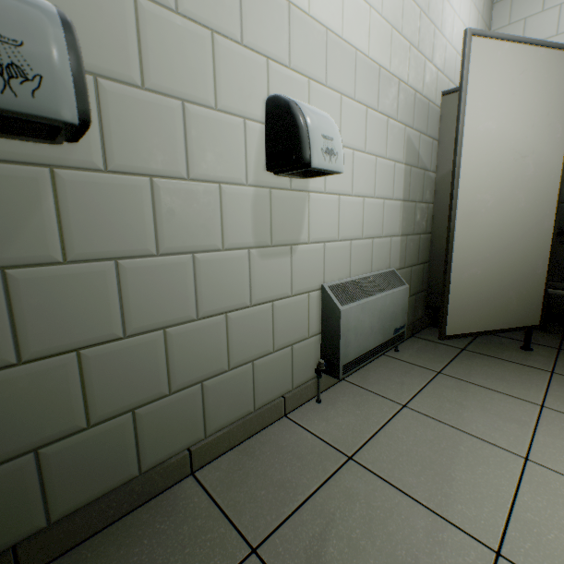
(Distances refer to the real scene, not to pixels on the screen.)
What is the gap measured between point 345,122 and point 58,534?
199 cm

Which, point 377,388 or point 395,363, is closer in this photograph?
point 377,388

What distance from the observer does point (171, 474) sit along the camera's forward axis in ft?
3.58

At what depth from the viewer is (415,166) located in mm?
2196

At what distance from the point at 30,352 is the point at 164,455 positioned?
0.59 meters

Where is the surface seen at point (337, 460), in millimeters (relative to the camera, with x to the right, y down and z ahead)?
(226, 723, 1210)

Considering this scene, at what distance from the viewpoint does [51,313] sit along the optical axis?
0.80m

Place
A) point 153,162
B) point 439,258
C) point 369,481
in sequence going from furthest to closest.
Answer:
point 439,258, point 369,481, point 153,162

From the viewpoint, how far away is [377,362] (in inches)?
80.5

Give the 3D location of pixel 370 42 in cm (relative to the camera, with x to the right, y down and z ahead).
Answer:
(49, -133, 162)

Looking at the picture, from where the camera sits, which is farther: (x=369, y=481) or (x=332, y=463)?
(x=332, y=463)

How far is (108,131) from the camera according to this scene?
83 cm

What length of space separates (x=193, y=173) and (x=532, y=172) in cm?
206

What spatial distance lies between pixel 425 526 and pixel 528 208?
1.92 meters

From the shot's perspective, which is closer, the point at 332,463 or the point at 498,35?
the point at 332,463

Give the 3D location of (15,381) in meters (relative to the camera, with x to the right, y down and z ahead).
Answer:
(-0.69, 0.26, 0.77)

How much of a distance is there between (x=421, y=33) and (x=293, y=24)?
1341 millimetres

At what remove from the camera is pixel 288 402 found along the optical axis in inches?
58.9

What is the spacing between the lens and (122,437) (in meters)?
0.97

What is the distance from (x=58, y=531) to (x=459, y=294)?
6.99 ft

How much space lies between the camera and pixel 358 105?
1617 mm

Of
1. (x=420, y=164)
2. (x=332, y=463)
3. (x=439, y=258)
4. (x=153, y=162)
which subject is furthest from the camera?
(x=439, y=258)

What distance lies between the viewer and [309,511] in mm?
998
